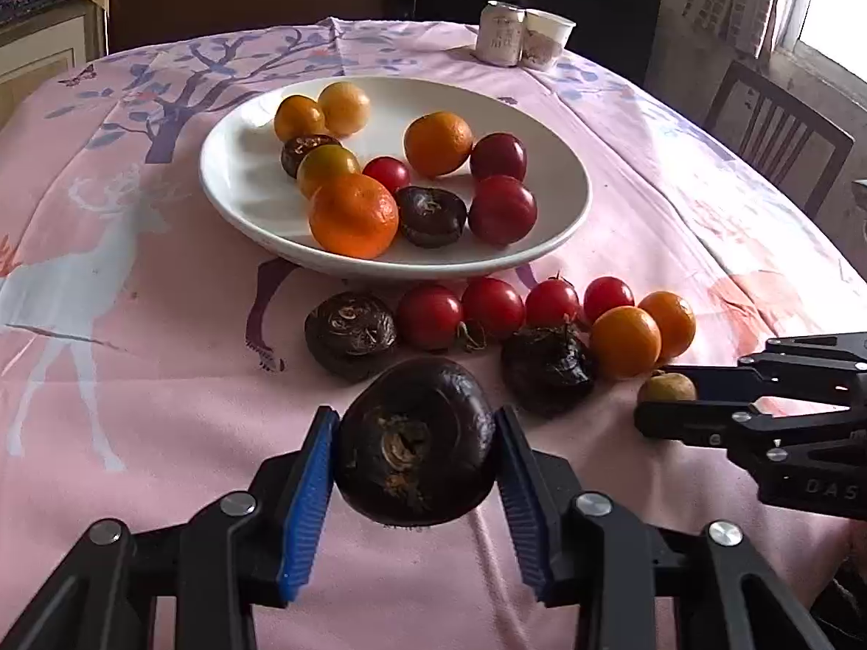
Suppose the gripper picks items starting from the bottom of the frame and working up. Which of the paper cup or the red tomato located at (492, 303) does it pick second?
the paper cup

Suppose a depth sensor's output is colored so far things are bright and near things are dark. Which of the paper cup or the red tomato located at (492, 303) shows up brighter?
the paper cup

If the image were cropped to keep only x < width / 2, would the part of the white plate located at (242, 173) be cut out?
no

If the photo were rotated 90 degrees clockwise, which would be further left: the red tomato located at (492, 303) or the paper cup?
the red tomato

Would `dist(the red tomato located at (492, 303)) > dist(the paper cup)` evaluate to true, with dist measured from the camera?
no

